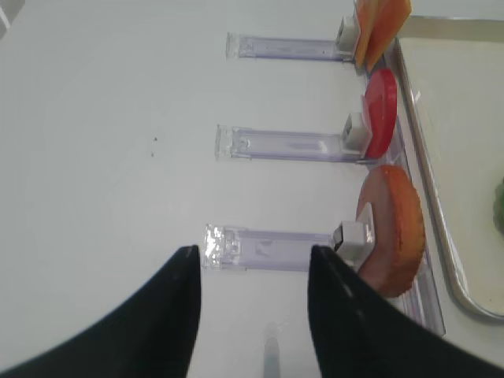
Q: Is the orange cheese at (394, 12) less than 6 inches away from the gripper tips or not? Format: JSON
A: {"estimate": false}
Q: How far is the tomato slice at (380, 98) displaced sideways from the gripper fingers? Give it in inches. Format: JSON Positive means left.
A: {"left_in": -4.4}
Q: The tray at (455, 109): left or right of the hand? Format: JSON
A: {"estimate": "right"}
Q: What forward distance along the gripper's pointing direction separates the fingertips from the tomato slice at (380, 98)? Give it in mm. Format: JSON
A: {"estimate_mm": 232}
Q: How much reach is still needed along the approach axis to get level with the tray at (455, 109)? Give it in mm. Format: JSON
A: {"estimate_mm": 315}
